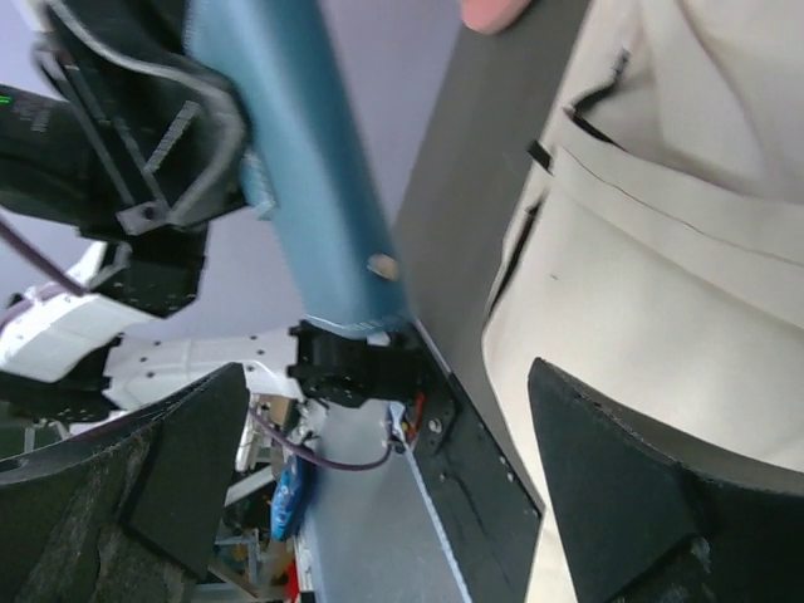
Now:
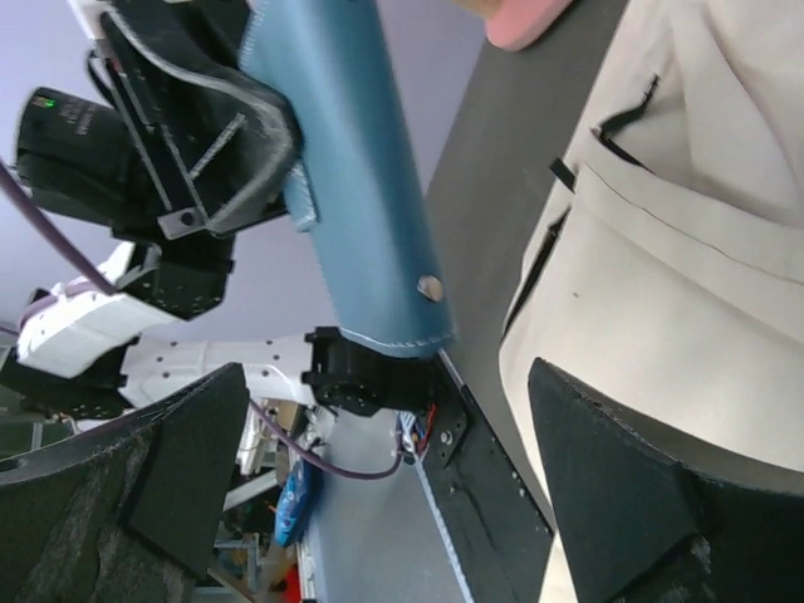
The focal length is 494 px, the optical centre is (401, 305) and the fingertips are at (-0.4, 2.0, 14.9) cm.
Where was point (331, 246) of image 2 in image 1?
[290, 232]
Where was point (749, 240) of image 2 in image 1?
[719, 214]
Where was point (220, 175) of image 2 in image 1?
[181, 167]
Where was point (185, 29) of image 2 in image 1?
[134, 17]
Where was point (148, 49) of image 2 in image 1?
[97, 39]
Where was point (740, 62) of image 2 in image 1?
[707, 33]
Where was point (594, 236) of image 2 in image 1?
[571, 217]
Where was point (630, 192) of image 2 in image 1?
[603, 171]
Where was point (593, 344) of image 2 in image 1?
[572, 326]
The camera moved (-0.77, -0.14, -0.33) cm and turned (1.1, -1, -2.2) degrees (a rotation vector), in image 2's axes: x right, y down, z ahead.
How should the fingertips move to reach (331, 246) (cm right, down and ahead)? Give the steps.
Match in image 1: (290, 232)
Lens distortion: small
Without the rotation = (290, 232) rotated by (-1.1, 1, 2.2) degrees = (302, 238)
Disparity in x = 302 - 331 = -29 px
Pixels from centre = 302 - 401 = -99 px
Depth = (focal length * move right - pixels from centre * move ahead) / disparity = (494 * (-0.77) - (-99) * (-0.33)) / (-29) = (-380.38 - 32.67) / (-29) = -413.05 / (-29) = 14.2 cm
Right of the camera = (x - centre x) * depth / focal length = (331 - 401) * 14.2 / 494 = -2.0 cm
Down from the camera = (y - centre y) * depth / focal length = (246 - 305) * 14.2 / 494 = -1.7 cm
From the fingertips = (right, down, depth) - fingertips = (-2.0, -1.7, 14.2) - (-0.4, 2.0, 14.9) = (-1.6, -3.7, -0.7) cm
If I closed now, would that point be between the fingertips? no
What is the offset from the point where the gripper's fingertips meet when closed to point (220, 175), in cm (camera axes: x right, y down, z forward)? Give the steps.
Match in image 1: (181, 167)
Lens distortion: small
Without the rotation = (181, 167) rotated by (-1.1, 1, 2.2) degrees = (198, 170)
Disparity in x = 198 - 220 = -22 px
Pixels from centre = 198 - 401 = -203 px
Depth = (focal length * move right - pixels from centre * move ahead) / disparity = (494 * (-0.77) - (-203) * (-0.33)) / (-22) = (-380.38 - 66.99) / (-22) = -447.37 / (-22) = 20.3 cm
Right of the camera = (x - centre x) * depth / focal length = (220 - 401) * 20.3 / 494 = -7.4 cm
Down from the camera = (y - centre y) * depth / focal length = (175 - 305) * 20.3 / 494 = -5.3 cm
From the fingertips = (right, down, depth) - fingertips = (-7.4, -5.3, 20.3) - (-0.4, 2.0, 14.9) = (-7.0, -7.3, 5.4) cm
If I closed now, would that point be between the fingertips? no
